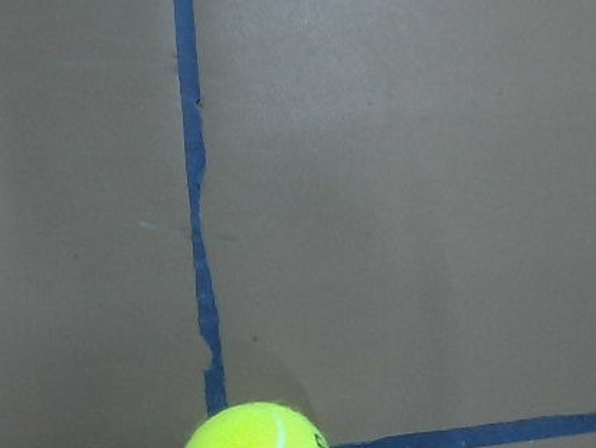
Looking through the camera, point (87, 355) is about 318 mm away.
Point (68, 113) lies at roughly 335 mm from the camera.
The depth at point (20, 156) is 331 mm.
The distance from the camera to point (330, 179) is 331 mm.
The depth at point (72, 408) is 314 mm.
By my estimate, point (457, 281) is 324 mm from the camera.
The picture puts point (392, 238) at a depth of 327 mm.
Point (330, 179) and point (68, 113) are 136 mm apart.
